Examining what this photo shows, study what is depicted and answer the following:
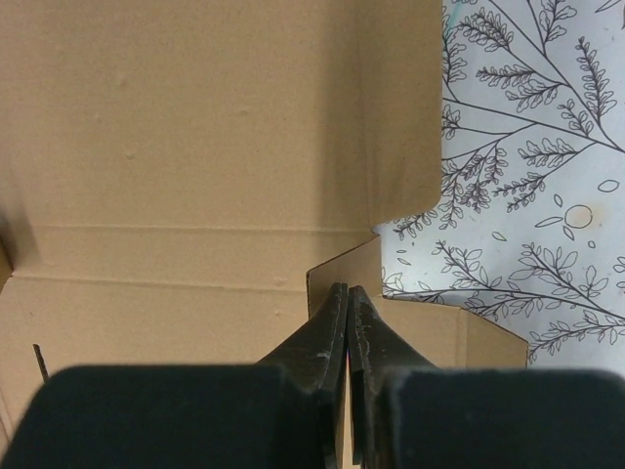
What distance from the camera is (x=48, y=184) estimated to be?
0.668 ft

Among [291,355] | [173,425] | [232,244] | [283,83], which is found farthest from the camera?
[232,244]

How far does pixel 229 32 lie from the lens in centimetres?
15.3

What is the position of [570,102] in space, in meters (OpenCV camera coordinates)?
(0.084, -0.043, 0.130)

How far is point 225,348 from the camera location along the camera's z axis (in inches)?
8.21

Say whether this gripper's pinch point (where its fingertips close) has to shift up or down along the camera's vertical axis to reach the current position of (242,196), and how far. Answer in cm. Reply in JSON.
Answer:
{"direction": "up", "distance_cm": 3.5}

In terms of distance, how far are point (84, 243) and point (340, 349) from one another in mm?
168

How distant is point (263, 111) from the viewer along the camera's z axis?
0.160 meters

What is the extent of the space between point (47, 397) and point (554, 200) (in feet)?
0.502

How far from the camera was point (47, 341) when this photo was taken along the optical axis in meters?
0.244

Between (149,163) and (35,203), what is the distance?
0.229ft

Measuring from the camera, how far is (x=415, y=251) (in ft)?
0.539

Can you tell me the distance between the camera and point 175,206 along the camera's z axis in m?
0.188

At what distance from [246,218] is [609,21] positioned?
14.3cm

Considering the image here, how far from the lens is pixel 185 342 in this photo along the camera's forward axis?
214mm

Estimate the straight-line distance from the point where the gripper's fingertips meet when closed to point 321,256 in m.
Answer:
0.031

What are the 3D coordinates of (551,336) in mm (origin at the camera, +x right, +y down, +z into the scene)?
(95, 41, 159)

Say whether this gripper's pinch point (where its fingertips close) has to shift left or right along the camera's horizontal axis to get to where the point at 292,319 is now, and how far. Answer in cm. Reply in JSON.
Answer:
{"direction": "left", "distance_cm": 2.2}

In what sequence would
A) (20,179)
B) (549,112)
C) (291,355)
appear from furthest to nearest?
1. (20,179)
2. (549,112)
3. (291,355)

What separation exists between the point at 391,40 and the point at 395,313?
10.4cm

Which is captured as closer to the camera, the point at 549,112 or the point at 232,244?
the point at 549,112

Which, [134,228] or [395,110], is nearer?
[395,110]

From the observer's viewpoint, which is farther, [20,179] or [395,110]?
[20,179]

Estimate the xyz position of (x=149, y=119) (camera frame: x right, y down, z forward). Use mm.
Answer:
(-65, -46, 176)

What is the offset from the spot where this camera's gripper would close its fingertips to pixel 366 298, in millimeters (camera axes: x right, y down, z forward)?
(3, -1, -27)

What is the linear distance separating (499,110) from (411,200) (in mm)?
43

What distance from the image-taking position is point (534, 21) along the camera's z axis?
0.412ft
